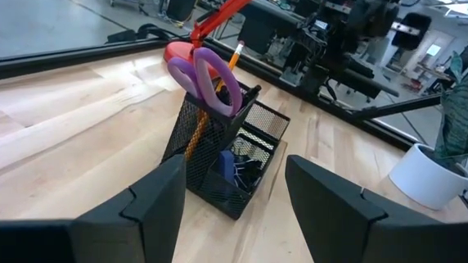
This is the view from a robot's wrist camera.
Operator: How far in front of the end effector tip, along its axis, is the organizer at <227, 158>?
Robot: About 17.9 centimetres.
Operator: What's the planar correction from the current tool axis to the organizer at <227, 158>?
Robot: 0.6 centimetres right, 9.2 centimetres down.
